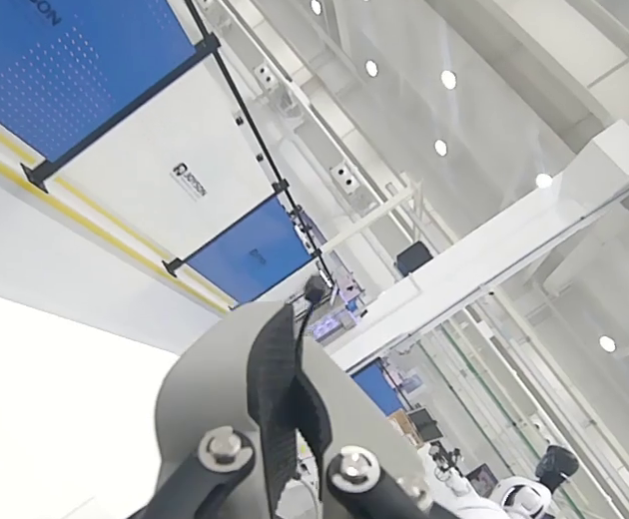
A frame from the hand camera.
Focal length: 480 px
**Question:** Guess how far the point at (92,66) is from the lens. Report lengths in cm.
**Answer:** 220cm

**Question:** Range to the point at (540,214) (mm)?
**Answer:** 3891mm

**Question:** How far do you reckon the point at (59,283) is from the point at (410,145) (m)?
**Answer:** 4.77m

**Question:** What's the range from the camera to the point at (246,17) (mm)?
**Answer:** 6186mm

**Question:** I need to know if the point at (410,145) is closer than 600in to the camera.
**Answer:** Yes

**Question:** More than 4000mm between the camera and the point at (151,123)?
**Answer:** No

